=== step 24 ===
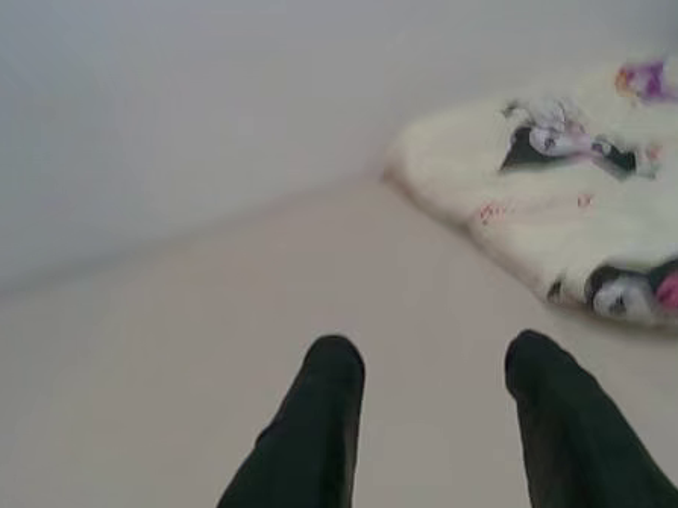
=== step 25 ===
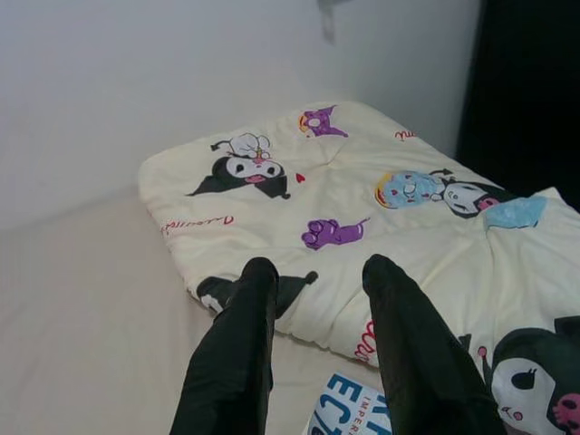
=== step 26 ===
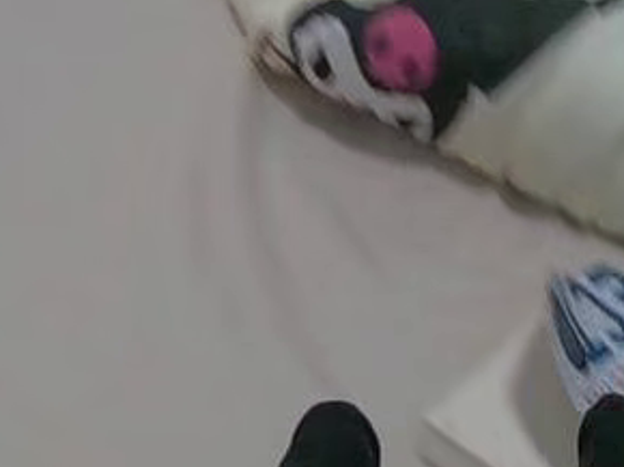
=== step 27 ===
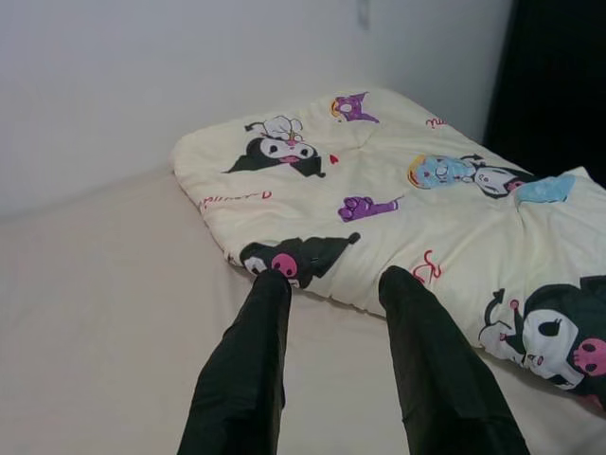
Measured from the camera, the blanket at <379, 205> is 0.693 metres away.
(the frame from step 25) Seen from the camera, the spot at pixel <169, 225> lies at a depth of 0.704 metres.
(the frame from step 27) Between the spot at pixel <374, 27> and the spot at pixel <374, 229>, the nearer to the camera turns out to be the spot at pixel <374, 229>.
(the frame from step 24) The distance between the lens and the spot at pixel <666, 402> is 0.552 metres.
